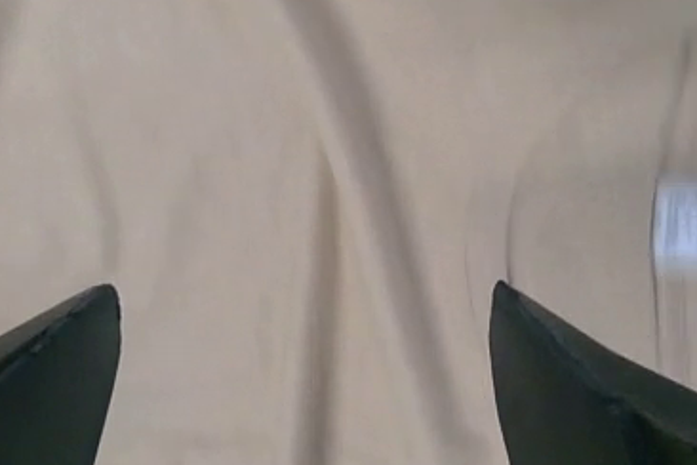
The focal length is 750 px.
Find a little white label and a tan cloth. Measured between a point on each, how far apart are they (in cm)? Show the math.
Little white label: at (696, 214), depth ≈ 30.1 cm
Tan cloth: at (301, 52), depth ≈ 32.4 cm
Difference across the image ≈ 17.4 cm
Depth difference = 32.4 − 30.1 = 2.3 cm
Distance = √(difference across the image² + depth difference²) = √(17.4² + 2.3²) = 17.6 cm
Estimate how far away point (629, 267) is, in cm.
30.9
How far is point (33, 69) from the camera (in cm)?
35.1
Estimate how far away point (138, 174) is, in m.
0.348
